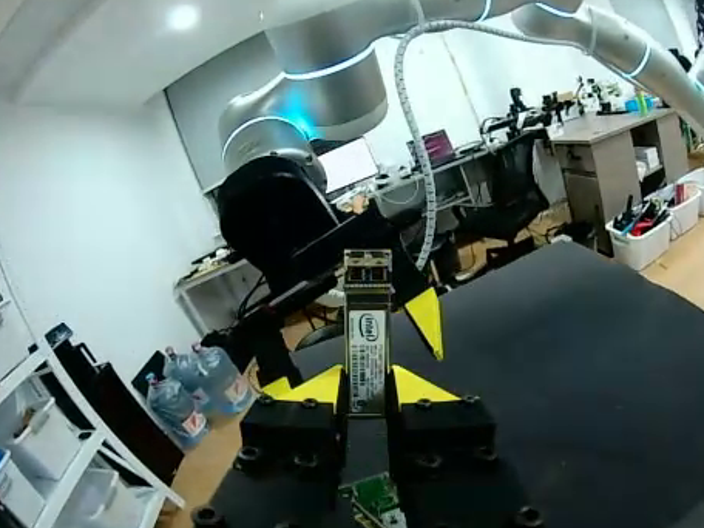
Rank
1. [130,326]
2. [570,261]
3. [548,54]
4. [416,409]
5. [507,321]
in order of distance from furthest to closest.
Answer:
[548,54]
[130,326]
[570,261]
[507,321]
[416,409]

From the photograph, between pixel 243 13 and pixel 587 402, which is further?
pixel 243 13

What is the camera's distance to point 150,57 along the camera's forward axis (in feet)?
6.09

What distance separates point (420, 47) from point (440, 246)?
6.229 feet

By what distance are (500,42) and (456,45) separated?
0.46 m

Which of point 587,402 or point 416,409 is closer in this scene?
point 416,409

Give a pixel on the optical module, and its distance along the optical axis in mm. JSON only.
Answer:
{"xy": [366, 334], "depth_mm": 113}

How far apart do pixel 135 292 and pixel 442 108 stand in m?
3.01

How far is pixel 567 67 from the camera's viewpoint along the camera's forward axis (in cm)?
223.6

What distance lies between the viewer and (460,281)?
6.960ft

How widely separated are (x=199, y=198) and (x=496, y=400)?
3506mm

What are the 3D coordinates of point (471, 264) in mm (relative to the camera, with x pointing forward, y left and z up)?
(2304, -887, -12)

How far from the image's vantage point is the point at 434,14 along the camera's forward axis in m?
0.25

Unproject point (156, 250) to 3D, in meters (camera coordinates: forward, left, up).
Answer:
(2.445, 1.688, 0.092)

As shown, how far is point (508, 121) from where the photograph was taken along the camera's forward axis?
204.3 centimetres

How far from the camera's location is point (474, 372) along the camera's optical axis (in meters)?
0.41

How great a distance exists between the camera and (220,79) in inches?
105.75

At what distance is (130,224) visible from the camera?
7.230 ft
